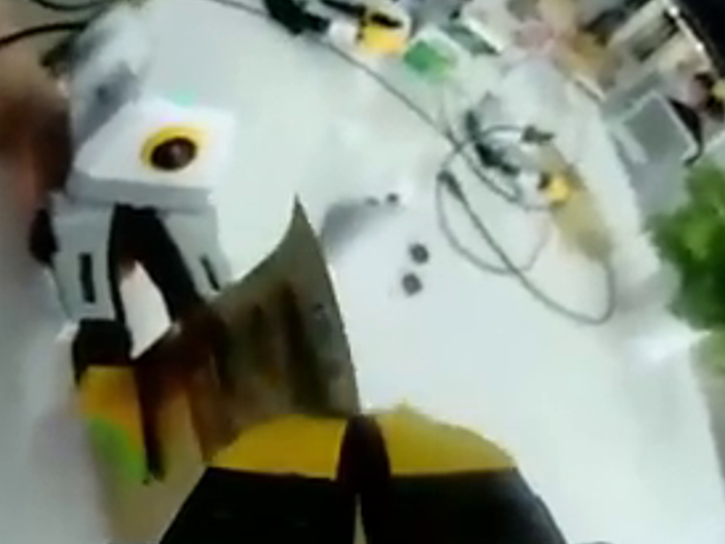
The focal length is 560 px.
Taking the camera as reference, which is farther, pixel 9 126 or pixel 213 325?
pixel 9 126

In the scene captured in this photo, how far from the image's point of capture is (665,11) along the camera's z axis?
15.347 feet

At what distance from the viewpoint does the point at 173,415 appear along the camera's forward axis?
0.201 meters

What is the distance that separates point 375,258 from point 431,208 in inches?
5.68

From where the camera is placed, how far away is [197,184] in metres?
0.256

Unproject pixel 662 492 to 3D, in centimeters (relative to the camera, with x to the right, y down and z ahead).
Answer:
(42.5, 33.9, 69.1)

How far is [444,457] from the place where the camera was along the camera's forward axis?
0.104 m

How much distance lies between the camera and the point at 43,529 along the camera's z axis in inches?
8.95

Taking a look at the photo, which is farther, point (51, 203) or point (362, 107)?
point (362, 107)

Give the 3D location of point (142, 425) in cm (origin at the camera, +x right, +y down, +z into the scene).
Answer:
(-8.9, 6.6, 21.4)

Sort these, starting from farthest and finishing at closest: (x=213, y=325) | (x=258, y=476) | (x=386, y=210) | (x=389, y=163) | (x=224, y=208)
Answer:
(x=389, y=163), (x=386, y=210), (x=224, y=208), (x=213, y=325), (x=258, y=476)

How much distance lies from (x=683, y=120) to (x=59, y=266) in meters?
3.398

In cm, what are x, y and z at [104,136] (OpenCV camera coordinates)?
(-10.9, -5.4, 21.5)

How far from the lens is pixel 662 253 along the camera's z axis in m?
0.788

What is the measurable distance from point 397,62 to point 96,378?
685 millimetres

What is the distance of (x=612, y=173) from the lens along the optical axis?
4.448 feet

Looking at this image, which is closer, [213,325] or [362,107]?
[213,325]

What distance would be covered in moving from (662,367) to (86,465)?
967 mm

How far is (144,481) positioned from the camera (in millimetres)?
220

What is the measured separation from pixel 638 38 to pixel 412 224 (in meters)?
5.619

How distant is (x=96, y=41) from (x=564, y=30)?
1410mm

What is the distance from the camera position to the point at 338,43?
687 mm

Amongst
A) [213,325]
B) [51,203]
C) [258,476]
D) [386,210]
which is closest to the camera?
[258,476]
